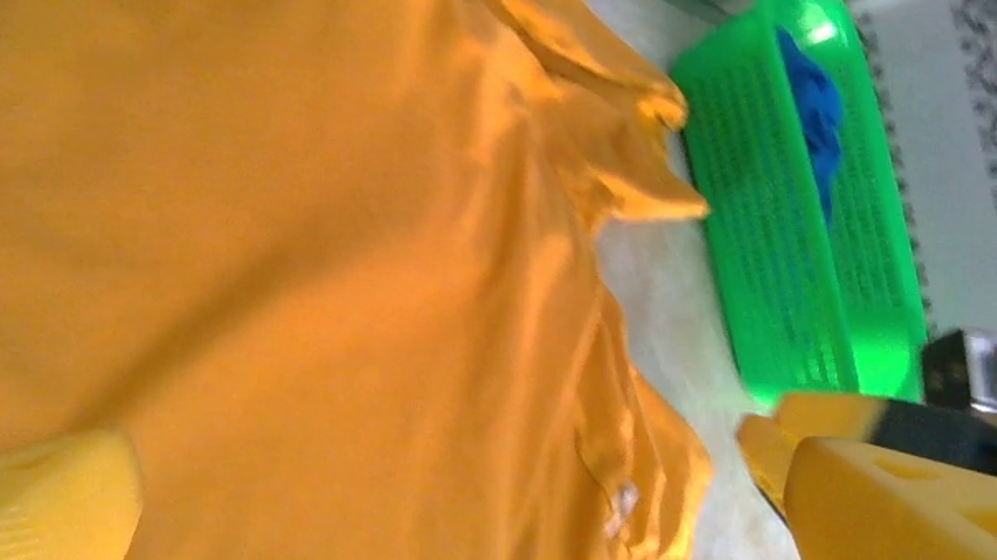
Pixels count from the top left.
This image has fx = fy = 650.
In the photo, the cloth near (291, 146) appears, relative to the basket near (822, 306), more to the left.
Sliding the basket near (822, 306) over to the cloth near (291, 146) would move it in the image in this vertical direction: up.
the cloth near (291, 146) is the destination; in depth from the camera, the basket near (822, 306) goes closer
